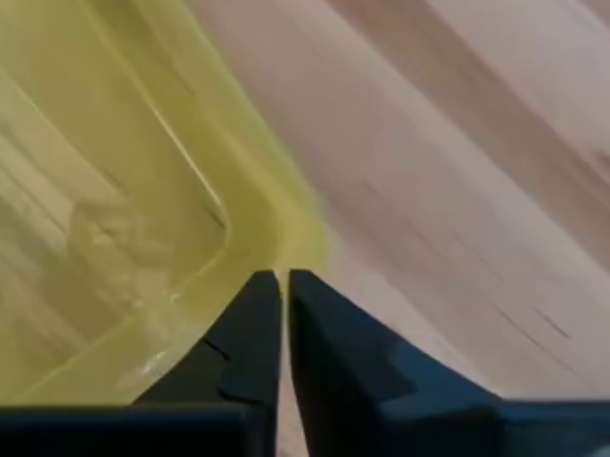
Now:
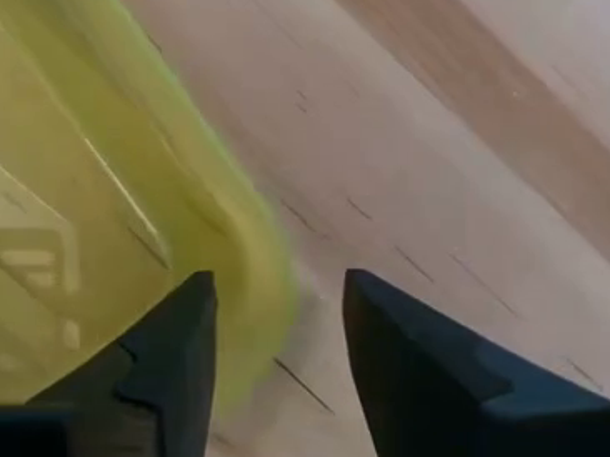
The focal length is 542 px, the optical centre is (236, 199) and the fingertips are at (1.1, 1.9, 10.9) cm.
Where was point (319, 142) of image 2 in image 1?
[344, 137]
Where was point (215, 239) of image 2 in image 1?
[264, 208]
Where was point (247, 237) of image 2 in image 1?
[288, 207]
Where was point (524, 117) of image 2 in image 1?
[502, 121]
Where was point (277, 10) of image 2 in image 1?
[314, 37]
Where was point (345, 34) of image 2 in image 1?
[364, 55]
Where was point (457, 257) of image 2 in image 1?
[451, 229]
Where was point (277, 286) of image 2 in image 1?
[312, 241]
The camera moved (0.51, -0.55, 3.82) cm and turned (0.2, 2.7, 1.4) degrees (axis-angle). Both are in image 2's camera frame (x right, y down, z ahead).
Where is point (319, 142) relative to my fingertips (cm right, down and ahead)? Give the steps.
Same point in image 1: (344, 137)
Lens distortion: small
Corrected for the turn = (344, 137) rotated by (-0.2, -2.7, -1.4) degrees = (316, 137)
Shift in y = 137 - 142 = -5 px, too small to triangulate
Depth by eye ≈ 11.6 cm
Right of the camera = (x - centre x) * depth / focal length = (319 - 236) * 11.6 / 542 = 1.8 cm
Down from the camera = (y - centre y) * depth / focal length = (142 - 199) * 11.6 / 542 = -1.2 cm
From the fingertips = (right, down, depth) - fingertips = (1.8, -1.2, 11.6) - (1.1, 1.9, 10.9) = (0.7, -3.1, 0.7) cm
Between the fingers? no
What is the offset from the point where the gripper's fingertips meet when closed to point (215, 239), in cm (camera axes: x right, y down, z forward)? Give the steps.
Same point in image 1: (264, 208)
Lens distortion: small
Corrected for the turn = (264, 208) rotated by (-0.2, -2.7, -1.4) degrees = (239, 210)
Shift in y = 210 - 239 = -29 px
Pixels from centre = 210 - 199 = 11 px
Depth = (focal length * move down - pixels from centre * move ahead) / shift = (542 * (-0.55) - 11 * 3.82) / (-29) = (-298.1 - 42.02) / (-29) = -340.12 / (-29) = 11.7 cm
Right of the camera = (x - centre x) * depth / focal length = (215 - 236) * 11.7 / 542 = -0.5 cm
Down from the camera = (y - centre y) * depth / focal length = (239 - 199) * 11.7 / 542 = 0.9 cm
From the fingertips = (right, down, depth) - fingertips = (-0.5, 0.9, 11.7) - (1.1, 1.9, 10.9) = (-1.6, -1.0, 0.8) cm
Between the fingers? maybe
